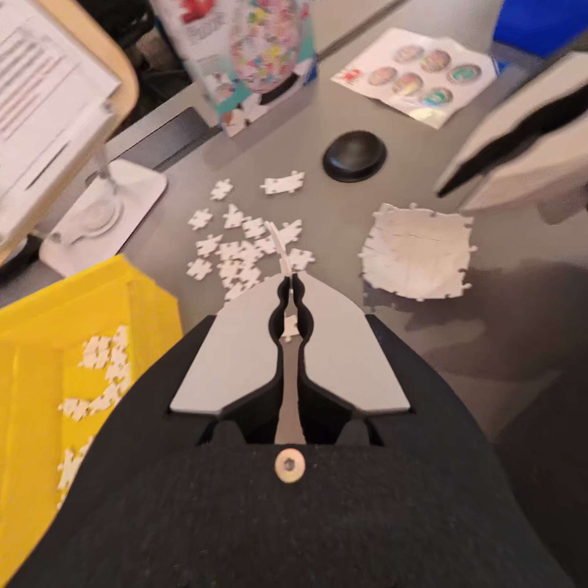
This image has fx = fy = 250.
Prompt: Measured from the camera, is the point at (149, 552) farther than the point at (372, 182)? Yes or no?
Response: No.

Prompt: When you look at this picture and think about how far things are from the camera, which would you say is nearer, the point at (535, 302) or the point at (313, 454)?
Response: point at (313, 454)

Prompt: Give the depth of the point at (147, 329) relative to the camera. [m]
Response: 0.246

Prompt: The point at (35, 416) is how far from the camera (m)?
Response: 0.295

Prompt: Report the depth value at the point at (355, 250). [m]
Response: 0.308

